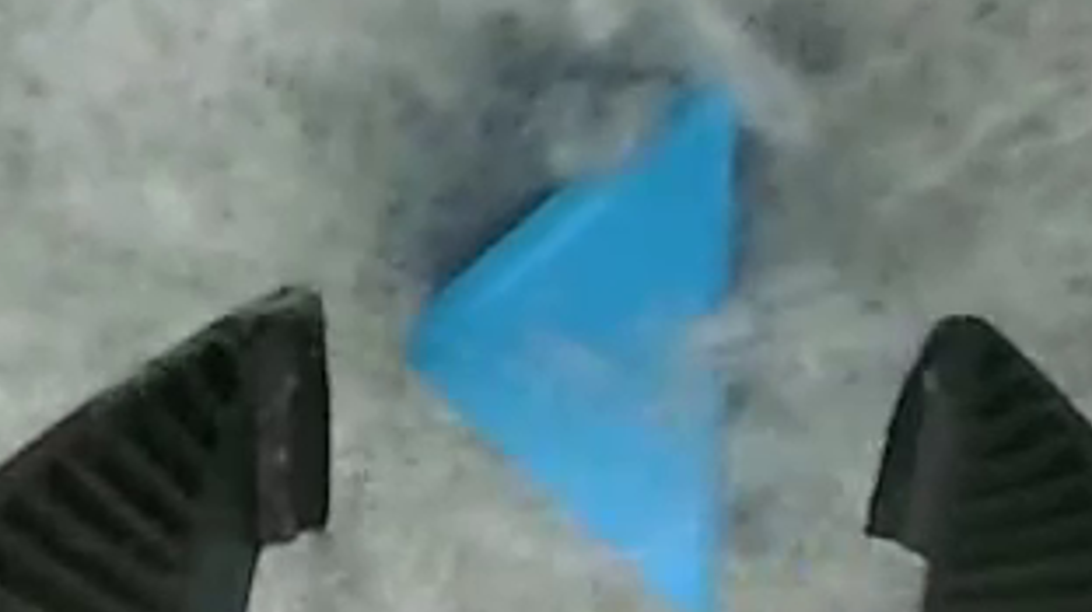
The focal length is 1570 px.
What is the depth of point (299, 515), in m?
0.120
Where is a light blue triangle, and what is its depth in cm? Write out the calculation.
Pixel: (610, 358)
Opposite edges: (411, 334), (701, 351)
Size in the image = sqrt((701 - 411)^2 + (351 - 334)^2) = 290 px
Real size: about 2.3 cm
Depth = focal length * real size / size in the image = 1570 * 2.3 / 290 = 12.5 cm
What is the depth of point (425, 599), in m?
0.139
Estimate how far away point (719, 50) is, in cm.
12.0
